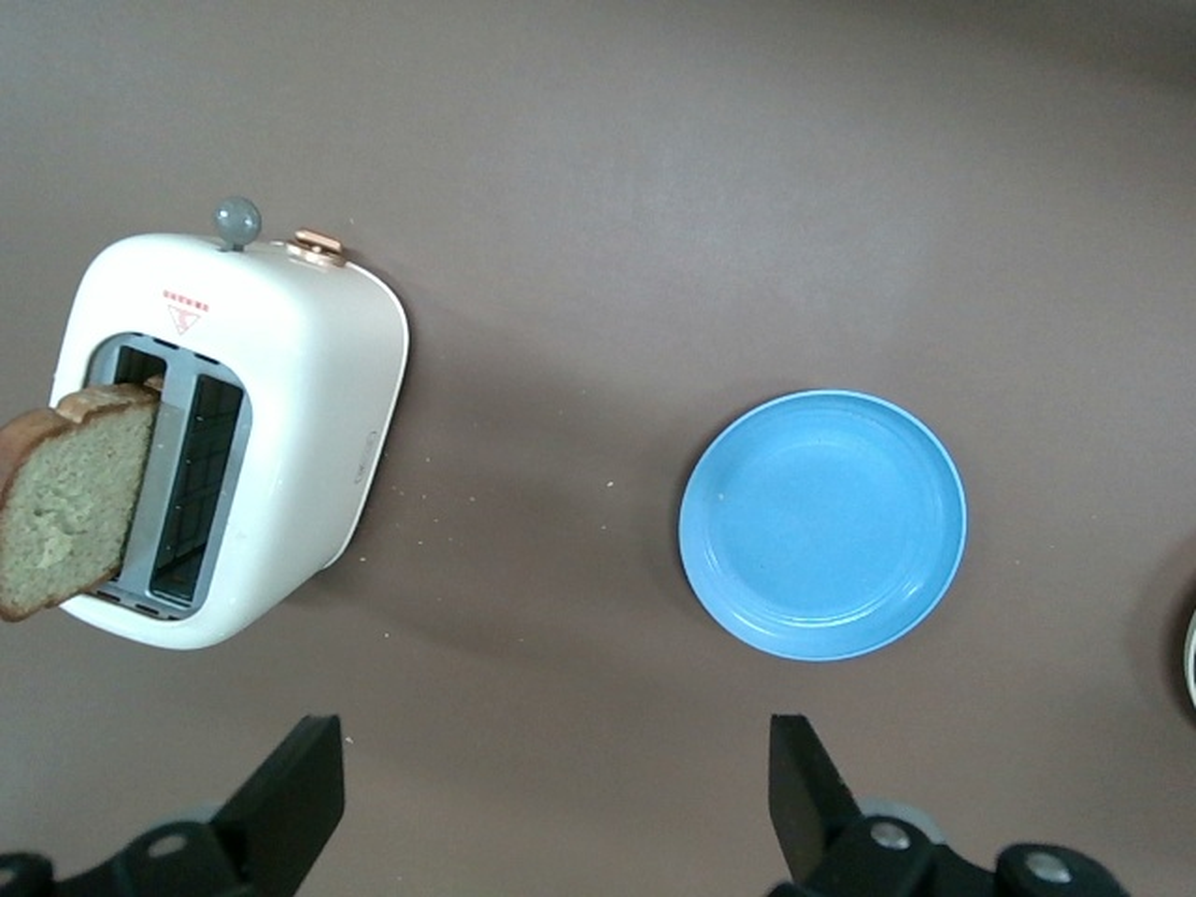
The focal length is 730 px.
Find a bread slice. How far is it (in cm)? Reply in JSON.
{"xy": [71, 458], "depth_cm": 33.1}
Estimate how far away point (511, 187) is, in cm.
49.4
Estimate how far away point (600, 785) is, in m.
0.590
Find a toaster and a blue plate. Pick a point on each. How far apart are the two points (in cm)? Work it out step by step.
Toaster: pixel (271, 344), depth ≈ 36.0 cm
Blue plate: pixel (825, 509), depth ≈ 52.5 cm
Difference in the image plane ≈ 33.9 cm
Depth difference = 52.5 - 36.0 = 16.5 cm
Distance = √(difference in the image plane² + depth difference²) = √(33.9² + 16.5²) = 37.7 cm
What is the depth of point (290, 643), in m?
0.577
